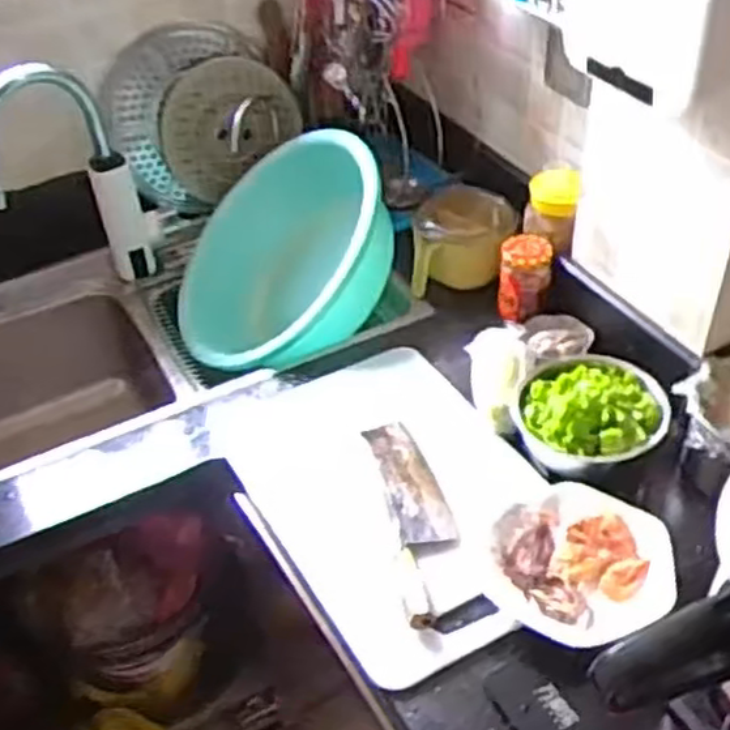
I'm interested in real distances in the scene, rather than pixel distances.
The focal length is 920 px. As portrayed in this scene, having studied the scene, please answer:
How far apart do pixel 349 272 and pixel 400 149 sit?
257mm

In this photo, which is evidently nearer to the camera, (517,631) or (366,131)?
(517,631)

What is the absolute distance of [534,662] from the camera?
2.872 ft

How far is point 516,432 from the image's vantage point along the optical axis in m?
1.084

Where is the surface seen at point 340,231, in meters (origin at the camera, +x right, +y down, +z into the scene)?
(-0.039, -0.210, 1.489)

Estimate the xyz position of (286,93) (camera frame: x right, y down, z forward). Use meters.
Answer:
(-0.126, -0.436, 1.532)

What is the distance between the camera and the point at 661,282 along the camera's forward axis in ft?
3.737

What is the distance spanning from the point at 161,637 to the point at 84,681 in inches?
5.23

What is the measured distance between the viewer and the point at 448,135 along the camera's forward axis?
4.668 ft

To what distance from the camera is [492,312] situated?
1.316m

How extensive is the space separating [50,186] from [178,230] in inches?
7.91

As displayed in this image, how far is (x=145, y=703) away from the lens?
1482mm

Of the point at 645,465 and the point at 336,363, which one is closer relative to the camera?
the point at 645,465

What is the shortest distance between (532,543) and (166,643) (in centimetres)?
75.2

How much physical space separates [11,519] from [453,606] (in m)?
0.577

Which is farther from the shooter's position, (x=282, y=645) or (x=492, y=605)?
(x=282, y=645)

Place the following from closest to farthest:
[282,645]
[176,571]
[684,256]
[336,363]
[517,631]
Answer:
[517,631], [684,256], [336,363], [176,571], [282,645]

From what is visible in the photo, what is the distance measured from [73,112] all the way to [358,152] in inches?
15.70

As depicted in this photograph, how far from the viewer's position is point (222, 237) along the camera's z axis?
143.4 centimetres

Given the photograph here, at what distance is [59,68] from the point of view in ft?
3.969

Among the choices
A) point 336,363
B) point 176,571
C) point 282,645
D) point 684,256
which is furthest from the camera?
point 282,645

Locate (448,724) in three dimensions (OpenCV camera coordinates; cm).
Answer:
(8.0, 34.2, 85.0)

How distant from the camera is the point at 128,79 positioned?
54.48 inches
